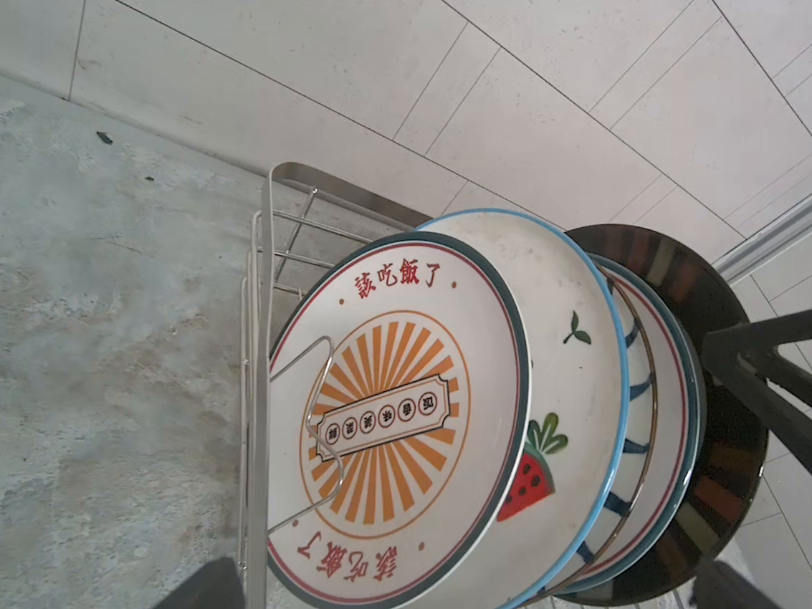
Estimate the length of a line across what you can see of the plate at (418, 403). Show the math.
Actual size ≈ 17.6 cm
Opposite edges: (398, 606), (400, 234)
Size in pixels = √((400 − 398)² + (606 − 234)²) = 372 px
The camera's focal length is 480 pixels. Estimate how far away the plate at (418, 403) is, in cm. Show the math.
Distance from the camera = focal length × actual size / size in pixels = 480 × 17.6 / 372 = 22.7 cm
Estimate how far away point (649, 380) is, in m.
0.238
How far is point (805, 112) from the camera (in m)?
0.553
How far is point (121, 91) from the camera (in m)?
0.373
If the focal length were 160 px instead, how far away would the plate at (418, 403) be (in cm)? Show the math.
Distance from the camera = focal length × actual size / size in pixels = 160 × 17.6 / 372 = 7.6 cm
